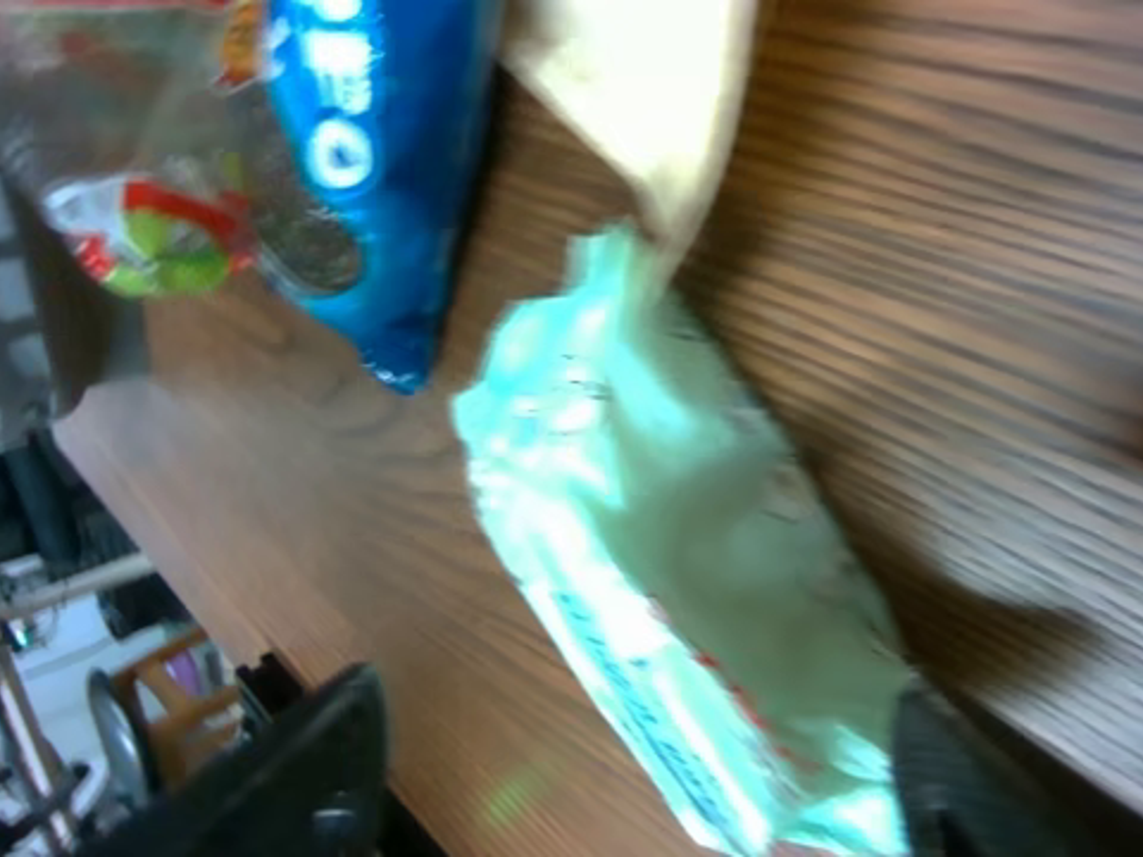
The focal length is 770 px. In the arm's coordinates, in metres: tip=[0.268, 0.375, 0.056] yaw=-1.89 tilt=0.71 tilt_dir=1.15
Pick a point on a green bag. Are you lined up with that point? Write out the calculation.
Green bag: at (694, 582)
Going straight down, the gripper lands at: (833, 549)
Gap right in the picture ≈ -0.013 m
Gap up in the picture ≈ 0.000 m
Picture right, in the arm's axes = (cos(yaw), sin(yaw)) = (cos(-1.89), sin(-1.89)) = (-0.314, -0.949)
Picture up, in the arm's axes = (-sin(yaw), cos(yaw)) = (0.949, -0.314)
Move = gap right × picture right + gap up × picture up = -0.013 × (-0.314, -0.949) + 0.000 × (0.949, -0.314) = (0.004, 0.012) m
Goal = tip + move = (0.268, 0.375) + (0.004, 0.012) = (0.272, 0.387) m
Length of the move = √(0.004² + 0.012²) = 0.013 m
Lined up (within 0.02 m)? 0.013 < 0.02, so yes
